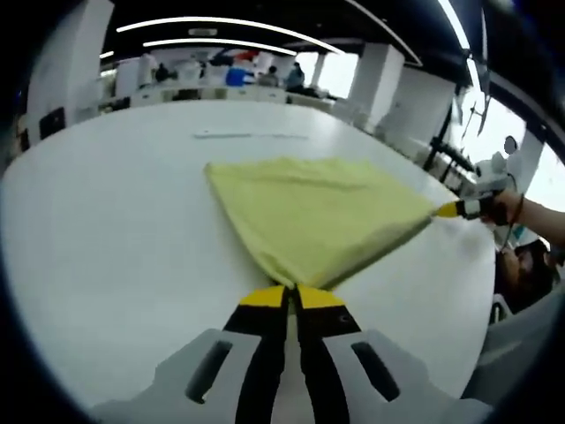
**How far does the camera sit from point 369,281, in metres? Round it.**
0.16

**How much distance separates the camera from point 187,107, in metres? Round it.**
0.58

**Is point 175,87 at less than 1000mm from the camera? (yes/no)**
no

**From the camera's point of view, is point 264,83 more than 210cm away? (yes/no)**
yes

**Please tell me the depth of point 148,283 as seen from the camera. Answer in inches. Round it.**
4

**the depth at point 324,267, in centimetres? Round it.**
15

